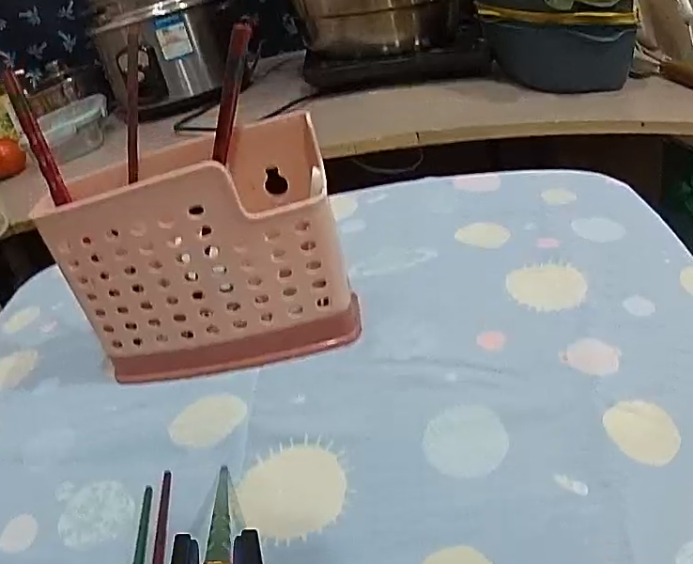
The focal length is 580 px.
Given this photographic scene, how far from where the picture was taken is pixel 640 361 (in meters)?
0.332

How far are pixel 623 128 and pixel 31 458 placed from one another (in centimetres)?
69.4

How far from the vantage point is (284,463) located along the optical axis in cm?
31.0

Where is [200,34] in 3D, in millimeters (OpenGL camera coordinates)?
(-215, 419, -885)

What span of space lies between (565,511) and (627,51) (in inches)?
26.43

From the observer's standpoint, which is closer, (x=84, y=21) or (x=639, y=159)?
(x=639, y=159)

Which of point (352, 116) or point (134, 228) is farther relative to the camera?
point (352, 116)

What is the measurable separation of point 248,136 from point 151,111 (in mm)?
632

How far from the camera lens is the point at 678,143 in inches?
30.71

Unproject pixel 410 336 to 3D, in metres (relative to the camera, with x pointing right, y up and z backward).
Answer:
(0.043, -0.035, -0.385)

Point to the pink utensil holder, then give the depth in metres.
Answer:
(206,268), 0.355 metres

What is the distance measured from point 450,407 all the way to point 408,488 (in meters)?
0.060

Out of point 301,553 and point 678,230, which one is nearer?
point 301,553

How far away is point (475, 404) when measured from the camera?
1.060ft

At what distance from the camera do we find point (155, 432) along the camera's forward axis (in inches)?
13.78

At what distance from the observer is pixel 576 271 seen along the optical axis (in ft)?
1.389

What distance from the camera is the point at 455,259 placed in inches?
18.07

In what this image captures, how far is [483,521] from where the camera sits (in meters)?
0.259

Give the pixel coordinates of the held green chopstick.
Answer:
(217, 540)
